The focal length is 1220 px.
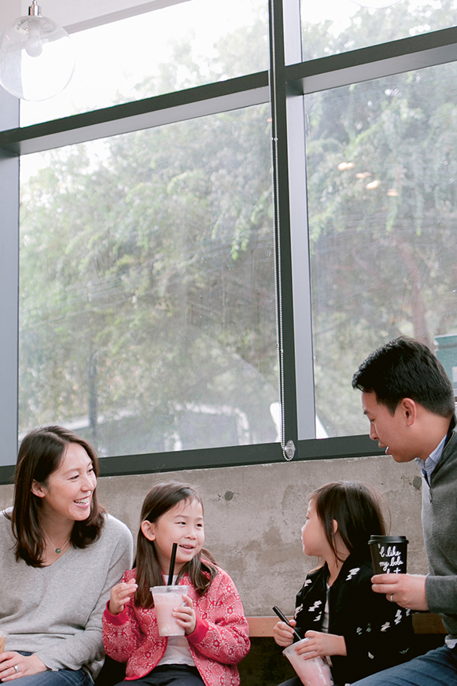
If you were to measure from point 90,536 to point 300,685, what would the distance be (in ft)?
2.19

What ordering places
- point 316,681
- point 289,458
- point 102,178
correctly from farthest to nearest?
point 102,178
point 289,458
point 316,681

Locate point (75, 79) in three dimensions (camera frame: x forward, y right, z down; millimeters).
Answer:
(4107, -520, -899)

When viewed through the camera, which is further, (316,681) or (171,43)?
(171,43)

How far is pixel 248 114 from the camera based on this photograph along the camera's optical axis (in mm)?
3807

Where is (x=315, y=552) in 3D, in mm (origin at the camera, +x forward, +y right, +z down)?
(2898, 203, 494)

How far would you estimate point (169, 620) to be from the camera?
2.79 metres

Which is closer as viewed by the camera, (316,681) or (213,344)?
(316,681)

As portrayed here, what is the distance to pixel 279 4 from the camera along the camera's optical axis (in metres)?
3.68

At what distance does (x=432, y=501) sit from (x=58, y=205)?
2.04 meters

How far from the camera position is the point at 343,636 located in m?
2.69

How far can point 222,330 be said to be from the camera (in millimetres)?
3778

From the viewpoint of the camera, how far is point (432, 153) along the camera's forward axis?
3523 mm

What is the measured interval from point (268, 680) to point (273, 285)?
115 centimetres

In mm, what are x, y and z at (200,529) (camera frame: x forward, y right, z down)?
(3048, -72, 464)

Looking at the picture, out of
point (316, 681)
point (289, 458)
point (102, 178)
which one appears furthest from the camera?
point (102, 178)

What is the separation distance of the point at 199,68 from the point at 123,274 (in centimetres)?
72

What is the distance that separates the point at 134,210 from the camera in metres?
4.02

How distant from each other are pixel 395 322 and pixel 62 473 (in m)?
1.08

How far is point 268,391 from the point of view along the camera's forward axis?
3648mm

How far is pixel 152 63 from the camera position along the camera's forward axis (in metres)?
3.98

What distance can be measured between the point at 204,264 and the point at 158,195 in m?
0.31

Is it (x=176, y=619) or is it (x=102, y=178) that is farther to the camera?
(x=102, y=178)
